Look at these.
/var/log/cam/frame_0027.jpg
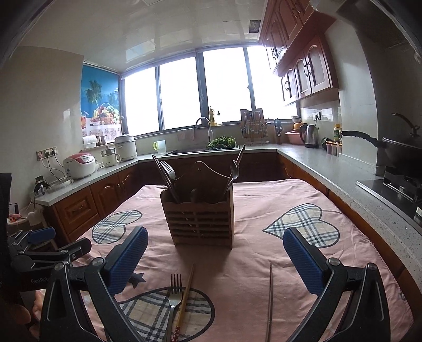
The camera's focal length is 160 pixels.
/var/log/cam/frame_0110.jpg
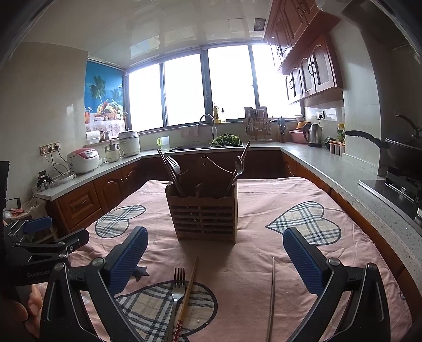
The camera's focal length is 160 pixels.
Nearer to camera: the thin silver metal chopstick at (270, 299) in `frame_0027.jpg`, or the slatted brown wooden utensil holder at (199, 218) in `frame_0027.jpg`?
the thin silver metal chopstick
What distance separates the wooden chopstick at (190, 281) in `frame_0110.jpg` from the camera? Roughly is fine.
approximately 0.25 meters
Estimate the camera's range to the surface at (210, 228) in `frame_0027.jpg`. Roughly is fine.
approximately 0.34 meters
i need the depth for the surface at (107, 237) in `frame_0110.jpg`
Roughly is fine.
approximately 0.37 meters
